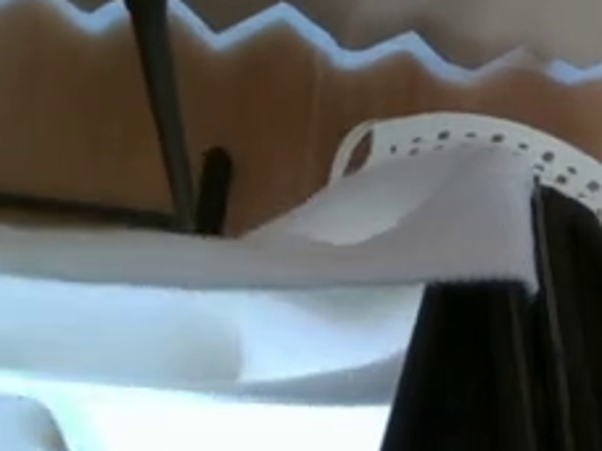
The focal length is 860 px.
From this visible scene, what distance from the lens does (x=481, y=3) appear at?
1.260 metres

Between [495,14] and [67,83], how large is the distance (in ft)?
2.110

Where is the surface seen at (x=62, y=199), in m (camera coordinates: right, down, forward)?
(-0.331, -0.037, 1.302)

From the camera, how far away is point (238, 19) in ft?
4.521

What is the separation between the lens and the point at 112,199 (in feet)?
4.292

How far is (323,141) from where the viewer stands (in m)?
1.363

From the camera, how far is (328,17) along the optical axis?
53.36 inches

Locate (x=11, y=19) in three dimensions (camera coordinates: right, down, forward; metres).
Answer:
(-0.419, -0.305, 1.380)

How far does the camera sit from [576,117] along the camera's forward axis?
1.419 meters

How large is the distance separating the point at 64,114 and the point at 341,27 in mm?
429

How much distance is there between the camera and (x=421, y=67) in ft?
4.661

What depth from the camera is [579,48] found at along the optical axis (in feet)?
4.420

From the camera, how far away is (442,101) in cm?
140.5

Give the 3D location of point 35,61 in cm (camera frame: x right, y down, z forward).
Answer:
(-38.1, -24.0, 136.2)
